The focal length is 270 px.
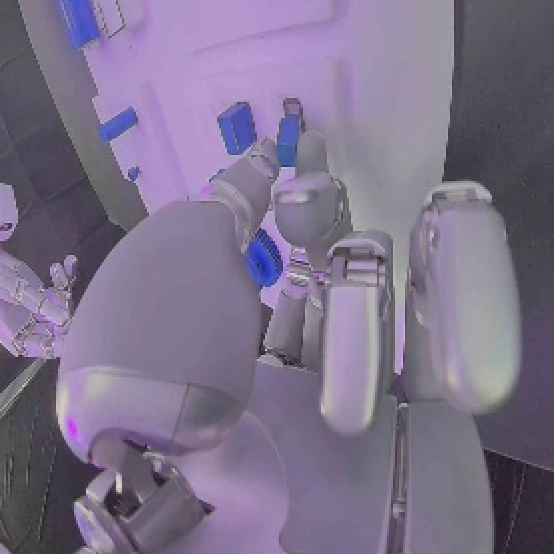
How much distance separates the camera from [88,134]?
15.72 inches

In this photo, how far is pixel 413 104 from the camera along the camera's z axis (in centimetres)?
10.1

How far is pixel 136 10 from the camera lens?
14.1 centimetres

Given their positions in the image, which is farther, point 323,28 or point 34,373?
point 34,373

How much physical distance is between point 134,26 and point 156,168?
0.414ft

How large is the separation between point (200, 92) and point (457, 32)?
159 mm

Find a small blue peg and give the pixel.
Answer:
(289, 140)

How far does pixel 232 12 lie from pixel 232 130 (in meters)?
0.053

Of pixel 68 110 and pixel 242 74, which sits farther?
pixel 68 110

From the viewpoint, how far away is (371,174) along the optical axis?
136 mm

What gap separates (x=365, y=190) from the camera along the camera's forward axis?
14.4 centimetres

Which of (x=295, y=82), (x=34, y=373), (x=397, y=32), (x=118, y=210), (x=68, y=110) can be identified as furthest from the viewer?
(x=34, y=373)

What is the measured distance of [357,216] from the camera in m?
0.159

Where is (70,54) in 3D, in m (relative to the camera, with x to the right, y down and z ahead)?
(-0.317, -0.258, 0.271)

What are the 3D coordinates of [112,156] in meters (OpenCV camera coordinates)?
(-0.278, -0.154, 0.378)

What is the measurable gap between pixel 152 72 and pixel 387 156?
197 mm

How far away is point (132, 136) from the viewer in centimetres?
24.7

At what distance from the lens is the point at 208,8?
0.378ft
